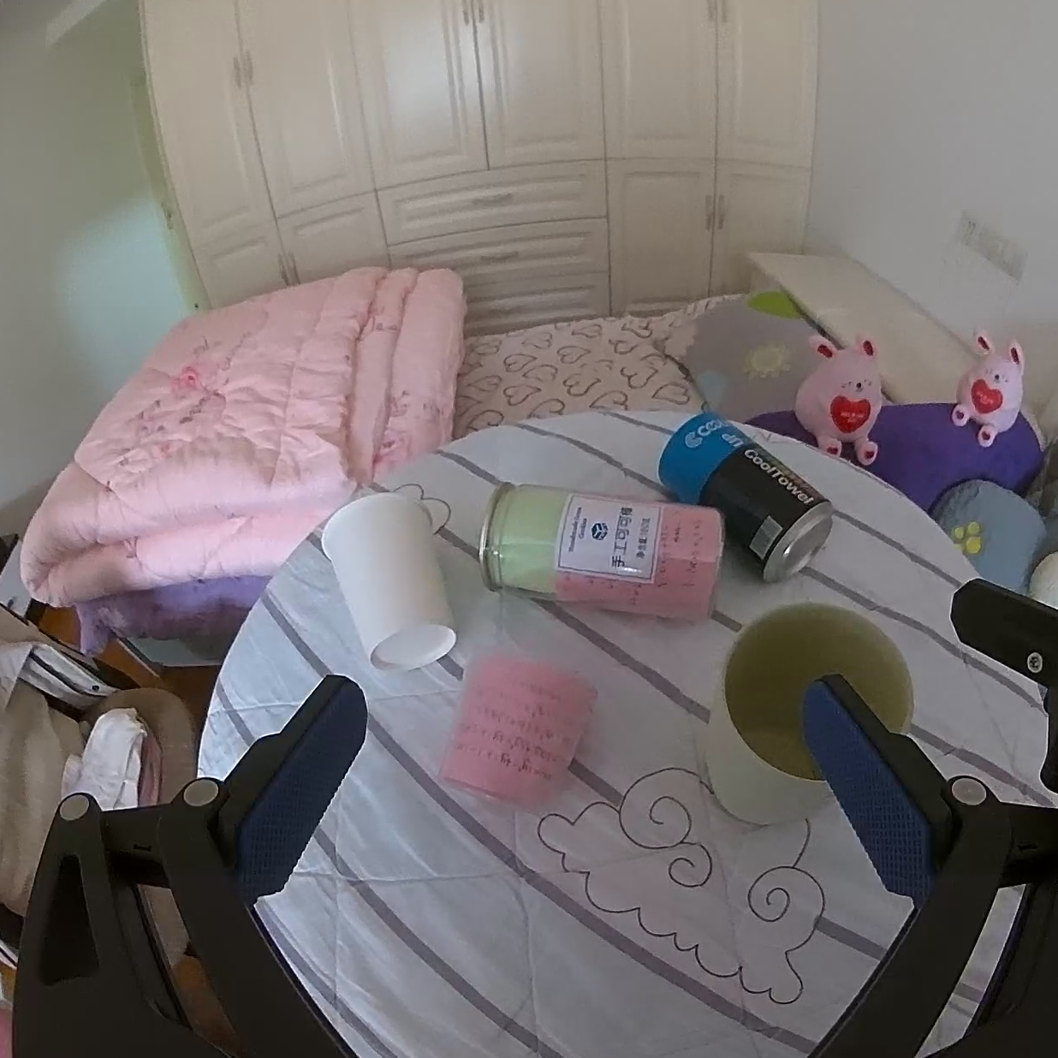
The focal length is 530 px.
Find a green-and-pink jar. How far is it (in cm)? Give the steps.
Position in the image: (601, 551)
Edges: (481, 530), (720, 569)
Apparent size = sqrt((720 - 481)^2 + (569 - 530)^2) = 242 px
Physical size ≈ 13.1 cm
Depth = focal length * physical size / apparent size = 530 * 13.1 / 242 = 28.7 cm
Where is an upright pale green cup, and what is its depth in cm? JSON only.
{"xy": [772, 735], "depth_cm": 24.5}
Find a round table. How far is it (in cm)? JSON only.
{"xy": [678, 932], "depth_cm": 18.8}
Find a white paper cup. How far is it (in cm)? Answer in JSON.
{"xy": [391, 577], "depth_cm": 27.2}
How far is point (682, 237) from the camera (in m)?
1.697
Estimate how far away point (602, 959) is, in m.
0.180
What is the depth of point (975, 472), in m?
0.631
